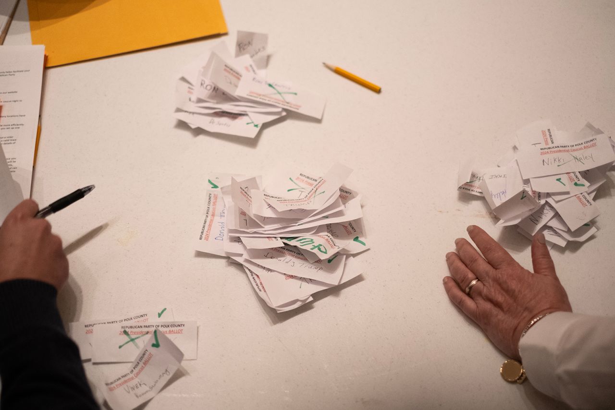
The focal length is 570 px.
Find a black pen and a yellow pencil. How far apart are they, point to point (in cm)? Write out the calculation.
Black pen: at (64, 201), depth ≈ 69.5 cm
Yellow pencil: at (353, 77), depth ≈ 86.0 cm
Offset in the image plane ≈ 40.9 cm
Depth offset = 86.0 − 69.5 = 16.5 cm
Total distance = √(offset in the image plane² + depth offset²) = √(40.9² + 16.5²) = 44.1 cm
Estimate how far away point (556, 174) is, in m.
0.749
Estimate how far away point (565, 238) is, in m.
0.736
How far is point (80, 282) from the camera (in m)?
0.707
